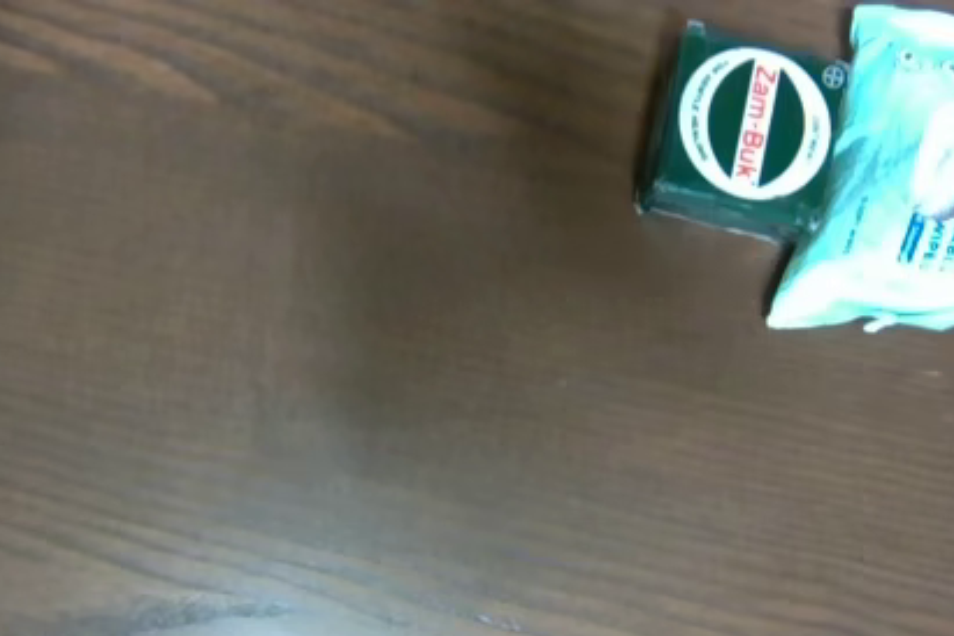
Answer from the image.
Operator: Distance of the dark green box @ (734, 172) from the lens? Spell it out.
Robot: Twenty-seven centimetres
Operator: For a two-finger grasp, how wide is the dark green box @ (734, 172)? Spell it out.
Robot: Six centimetres
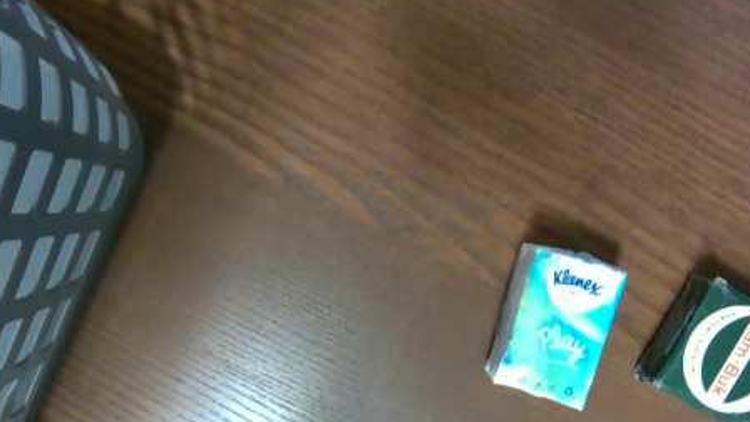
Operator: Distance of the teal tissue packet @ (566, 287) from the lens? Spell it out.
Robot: Twenty-seven centimetres
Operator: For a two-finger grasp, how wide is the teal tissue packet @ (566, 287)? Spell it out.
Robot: Five centimetres
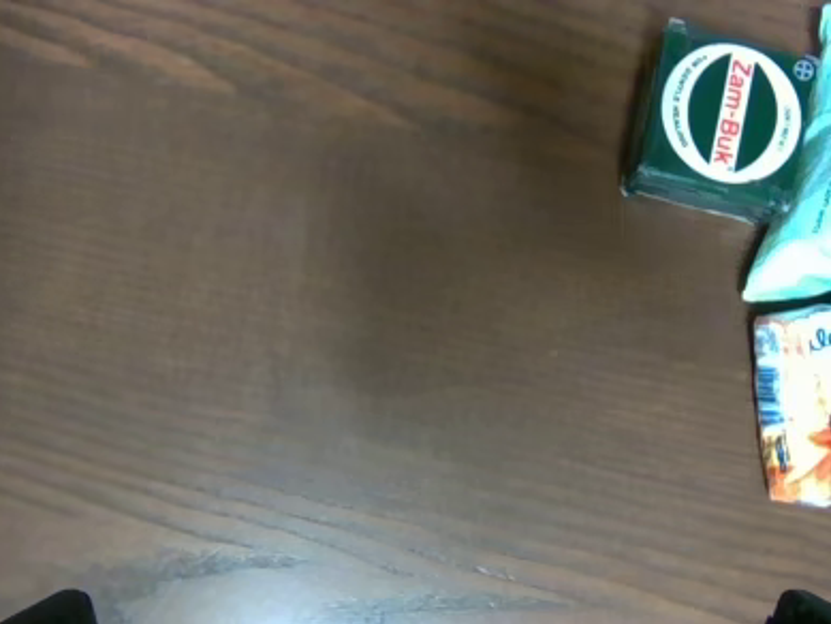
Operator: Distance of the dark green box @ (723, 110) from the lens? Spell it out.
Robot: Twenty-seven centimetres
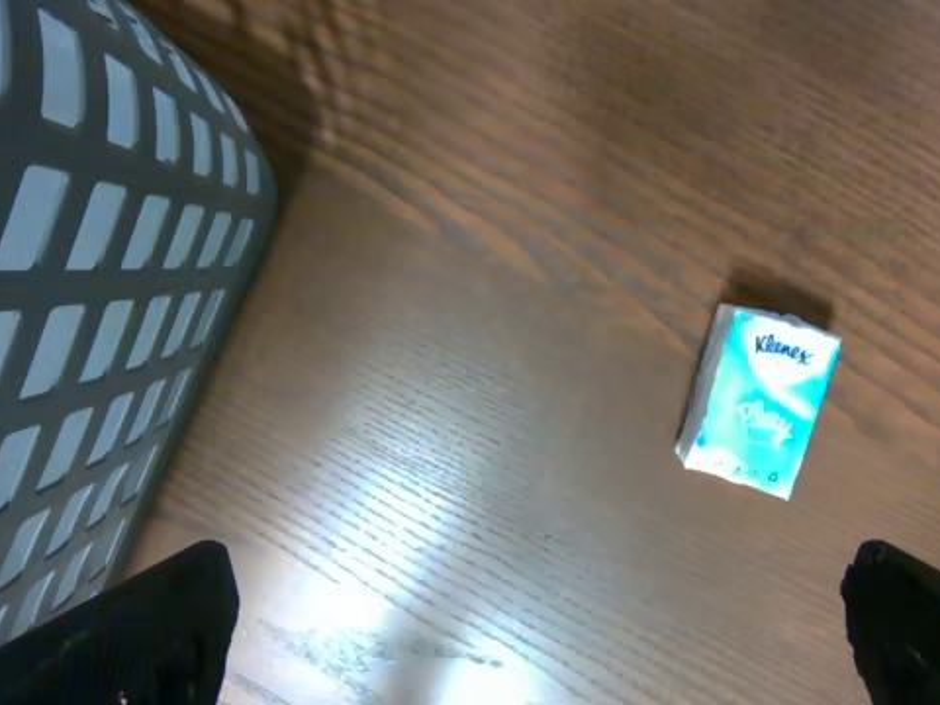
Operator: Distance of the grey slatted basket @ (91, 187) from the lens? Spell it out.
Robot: Fifteen centimetres
